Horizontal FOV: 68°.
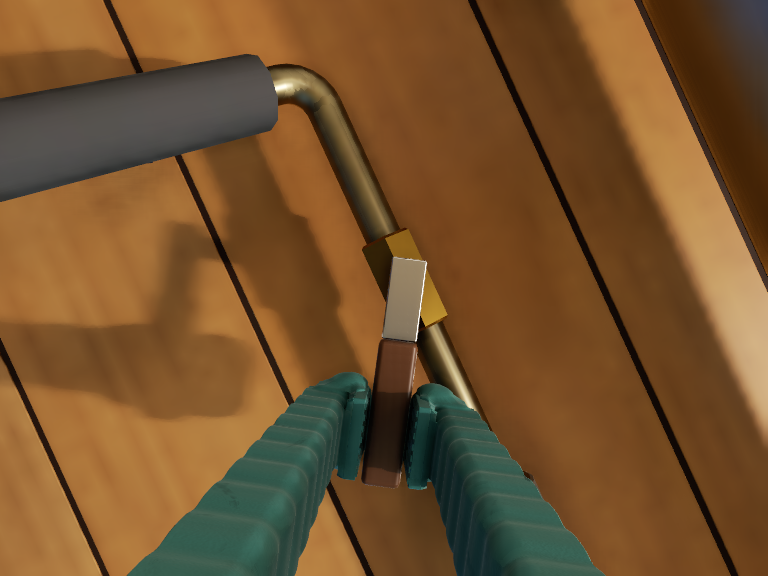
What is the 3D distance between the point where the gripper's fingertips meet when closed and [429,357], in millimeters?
47

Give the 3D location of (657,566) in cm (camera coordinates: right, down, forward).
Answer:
(18.1, 18.5, 37.8)

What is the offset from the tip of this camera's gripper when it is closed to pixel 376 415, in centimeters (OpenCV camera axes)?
(-0.5, -0.7, -0.7)

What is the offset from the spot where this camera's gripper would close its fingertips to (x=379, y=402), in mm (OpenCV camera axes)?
(-4, -14, -7)

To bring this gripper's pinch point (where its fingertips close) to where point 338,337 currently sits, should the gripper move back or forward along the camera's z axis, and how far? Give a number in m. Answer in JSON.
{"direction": "forward", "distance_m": 0.084}

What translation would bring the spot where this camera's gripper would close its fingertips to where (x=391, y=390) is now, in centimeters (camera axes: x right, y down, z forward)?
(0.2, -2.0, -0.7)

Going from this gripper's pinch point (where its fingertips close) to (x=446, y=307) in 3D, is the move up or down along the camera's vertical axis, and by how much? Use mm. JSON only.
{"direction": "up", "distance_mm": 59}

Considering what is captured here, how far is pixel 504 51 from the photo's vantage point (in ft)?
1.240

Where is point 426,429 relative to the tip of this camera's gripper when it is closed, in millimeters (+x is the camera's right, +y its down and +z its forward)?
(18, -7, -33)

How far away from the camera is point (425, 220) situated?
14.89 inches

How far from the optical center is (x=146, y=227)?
0.379 metres

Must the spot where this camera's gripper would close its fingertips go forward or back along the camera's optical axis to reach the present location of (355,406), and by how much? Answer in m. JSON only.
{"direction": "back", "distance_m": 0.033}

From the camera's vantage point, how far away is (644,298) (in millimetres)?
378

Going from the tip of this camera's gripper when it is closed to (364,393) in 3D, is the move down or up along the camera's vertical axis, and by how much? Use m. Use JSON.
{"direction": "up", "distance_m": 0.021}

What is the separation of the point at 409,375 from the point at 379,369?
15mm

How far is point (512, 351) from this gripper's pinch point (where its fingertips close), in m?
0.122

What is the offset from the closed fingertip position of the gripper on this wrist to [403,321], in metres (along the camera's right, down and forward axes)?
(0.008, -0.055, -0.005)

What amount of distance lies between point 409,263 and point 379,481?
11.1cm

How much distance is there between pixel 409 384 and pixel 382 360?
1.8 cm

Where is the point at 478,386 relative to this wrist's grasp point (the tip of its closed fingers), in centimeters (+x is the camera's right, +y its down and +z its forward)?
(6.1, -0.6, 8.4)
